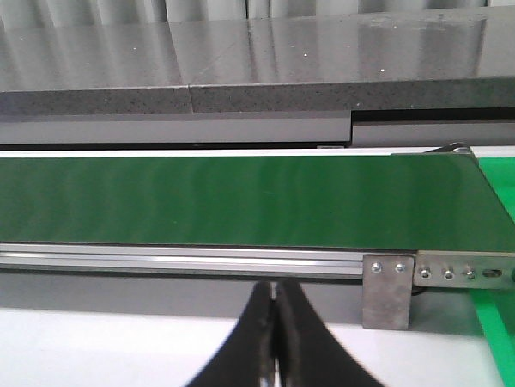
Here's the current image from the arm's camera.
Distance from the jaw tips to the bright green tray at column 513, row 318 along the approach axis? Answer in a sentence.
The gripper's remaining advance to be level with the bright green tray at column 513, row 318 is 0.162 metres.
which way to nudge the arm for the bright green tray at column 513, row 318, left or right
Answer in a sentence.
Relative to the end effector, the bright green tray at column 513, row 318 falls on the right.
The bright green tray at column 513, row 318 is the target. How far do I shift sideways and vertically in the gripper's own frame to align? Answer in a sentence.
The sideways and vertical offset from the gripper's axis to the bright green tray at column 513, row 318 is 0.176 metres right and 0.123 metres down.
